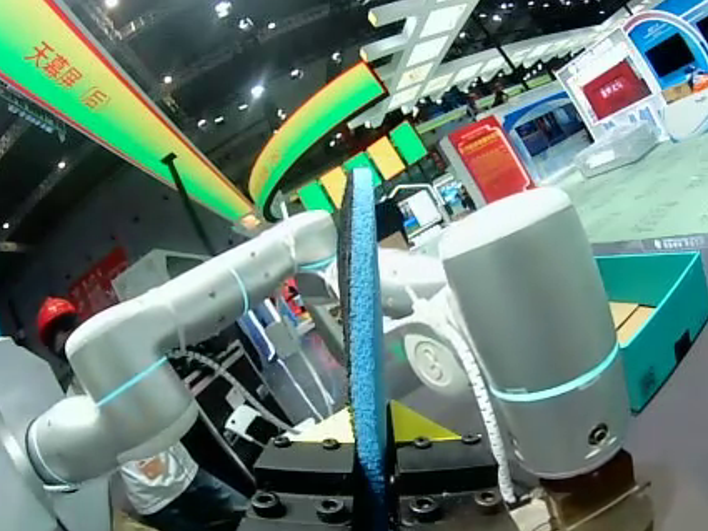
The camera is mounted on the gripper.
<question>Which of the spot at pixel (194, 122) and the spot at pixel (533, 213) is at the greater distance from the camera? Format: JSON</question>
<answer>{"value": "spot at pixel (194, 122)"}</answer>
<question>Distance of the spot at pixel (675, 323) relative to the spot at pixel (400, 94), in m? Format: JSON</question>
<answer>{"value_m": 8.89}</answer>
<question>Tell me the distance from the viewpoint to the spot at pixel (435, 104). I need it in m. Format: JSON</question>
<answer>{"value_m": 8.46}</answer>
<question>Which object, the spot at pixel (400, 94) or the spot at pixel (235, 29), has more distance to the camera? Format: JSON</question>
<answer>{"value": "spot at pixel (400, 94)"}</answer>
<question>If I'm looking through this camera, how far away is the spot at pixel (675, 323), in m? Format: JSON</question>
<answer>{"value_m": 0.41}</answer>
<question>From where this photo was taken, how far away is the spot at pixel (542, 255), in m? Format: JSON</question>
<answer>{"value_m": 0.17}</answer>
